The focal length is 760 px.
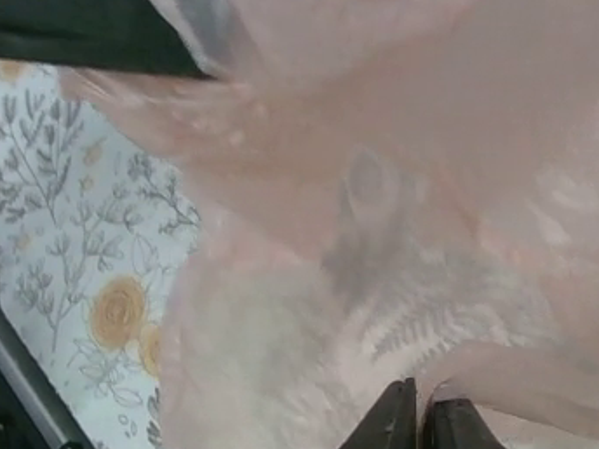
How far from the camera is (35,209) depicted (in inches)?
19.10

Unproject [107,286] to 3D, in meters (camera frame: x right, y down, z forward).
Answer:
(-0.102, 0.035, 0.432)

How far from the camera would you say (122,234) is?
440mm

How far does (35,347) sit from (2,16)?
1.214ft

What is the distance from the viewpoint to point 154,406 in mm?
386

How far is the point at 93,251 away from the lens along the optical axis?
1.466ft

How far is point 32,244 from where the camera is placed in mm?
475

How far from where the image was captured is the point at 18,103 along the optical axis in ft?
1.744

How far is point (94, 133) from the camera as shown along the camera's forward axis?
0.482 metres

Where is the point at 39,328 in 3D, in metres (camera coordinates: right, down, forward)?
(-0.143, 0.059, 0.448)

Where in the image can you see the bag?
(587, 143)

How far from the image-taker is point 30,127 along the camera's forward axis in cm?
51.5
